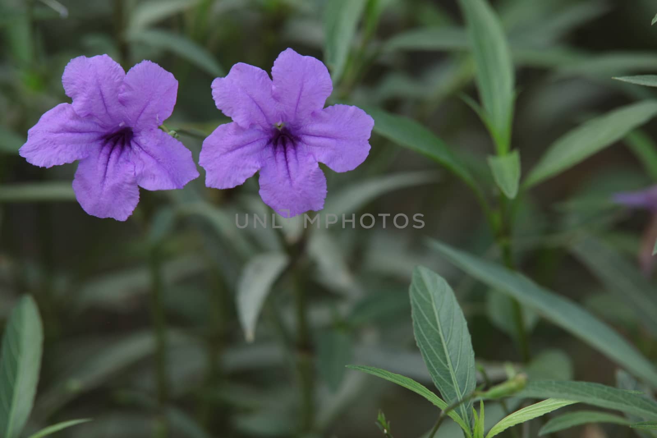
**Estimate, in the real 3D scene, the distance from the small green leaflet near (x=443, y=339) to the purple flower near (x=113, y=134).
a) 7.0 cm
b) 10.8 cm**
b) 10.8 cm

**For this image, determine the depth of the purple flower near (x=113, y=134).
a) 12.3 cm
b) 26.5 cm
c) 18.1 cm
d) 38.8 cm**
b) 26.5 cm

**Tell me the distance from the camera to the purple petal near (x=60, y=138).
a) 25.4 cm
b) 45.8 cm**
a) 25.4 cm

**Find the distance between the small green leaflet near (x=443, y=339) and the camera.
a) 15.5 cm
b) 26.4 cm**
b) 26.4 cm

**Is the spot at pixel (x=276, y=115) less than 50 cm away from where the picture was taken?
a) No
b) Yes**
b) Yes

